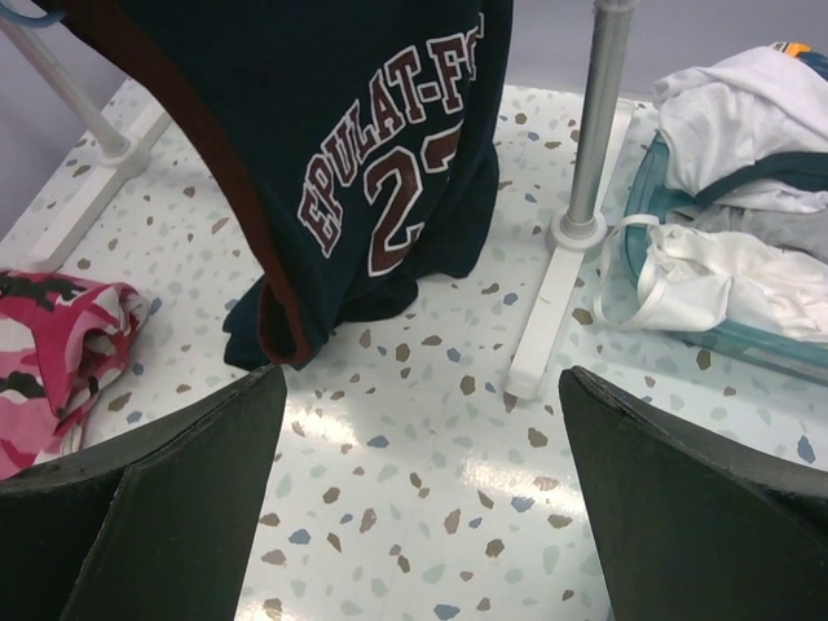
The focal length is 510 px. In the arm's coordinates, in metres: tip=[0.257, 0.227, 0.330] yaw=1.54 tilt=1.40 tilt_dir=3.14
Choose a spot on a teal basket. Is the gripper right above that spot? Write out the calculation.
Teal basket: at (804, 361)
Going straight down, the gripper lands at: (477, 526)
Offset right in the image ~ 0.252 m
Offset up in the image ~ 0.100 m
Image right, in the arm's axes = (cos(yaw), sin(yaw)) = (cos(1.54), sin(1.54)) = (0.031, 1.000)
Image up, in the arm's axes = (-sin(yaw), cos(yaw)) = (-1.000, 0.031)
Move = offset right * image right + offset up * image up = 0.252 * (0.031, 1.000) + 0.100 * (-1.000, 0.031) = (-0.092, 0.255) m
Goal = tip + move = (0.257, 0.227) + (-0.092, 0.255) = (0.165, 0.482) m
Distance to move = sqrt((-0.092)**2 + 0.255**2) = 0.271 m
Lined up (within 0.02 m)? 0.271 >= 0.02, so no
